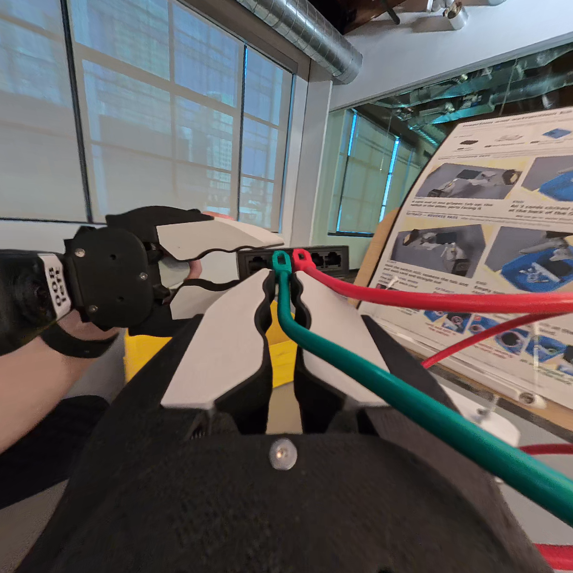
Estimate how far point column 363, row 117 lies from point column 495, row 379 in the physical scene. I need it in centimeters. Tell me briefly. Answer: The vector from point column 495, row 379 to point column 363, row 117 has a length of 502.5cm.
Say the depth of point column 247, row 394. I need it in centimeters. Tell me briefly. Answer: Relative to the camera, point column 247, row 394 sits at a depth of 6.9cm.
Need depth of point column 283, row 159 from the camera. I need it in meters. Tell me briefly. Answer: The distance from the camera to point column 283, row 159 is 3.403m.
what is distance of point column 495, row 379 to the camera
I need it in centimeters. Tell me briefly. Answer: The distance between the lens and point column 495, row 379 is 28.2cm.
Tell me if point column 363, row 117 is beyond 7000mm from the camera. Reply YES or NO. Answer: NO
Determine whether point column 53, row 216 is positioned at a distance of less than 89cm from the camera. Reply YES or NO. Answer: NO
